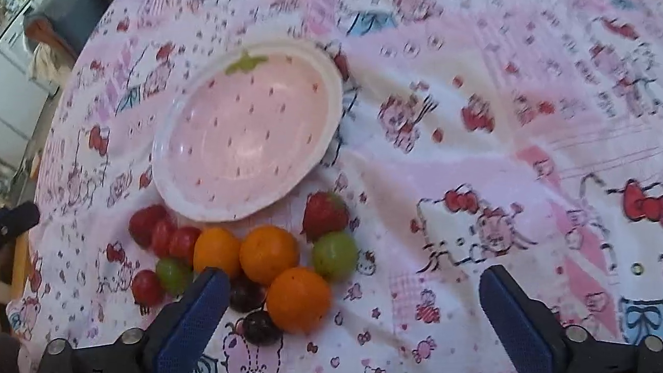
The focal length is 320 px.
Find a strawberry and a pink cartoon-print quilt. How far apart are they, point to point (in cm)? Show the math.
Strawberry: pixel (326, 211), depth ≈ 20.9 cm
Pink cartoon-print quilt: pixel (547, 112), depth ≈ 20.2 cm
Gap across the image ≈ 18.0 cm
Depth gap = 20.9 - 20.2 = 0.7 cm
Straight-line distance = √(gap across the image² + depth gap²) = √(18.0² + 0.7²) = 18.0 cm
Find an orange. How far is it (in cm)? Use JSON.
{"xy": [298, 299], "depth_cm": 17.5}
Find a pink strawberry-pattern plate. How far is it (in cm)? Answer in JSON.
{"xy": [258, 118], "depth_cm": 29.0}
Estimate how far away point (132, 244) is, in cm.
25.1
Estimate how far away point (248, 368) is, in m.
0.178
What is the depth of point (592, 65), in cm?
20.8
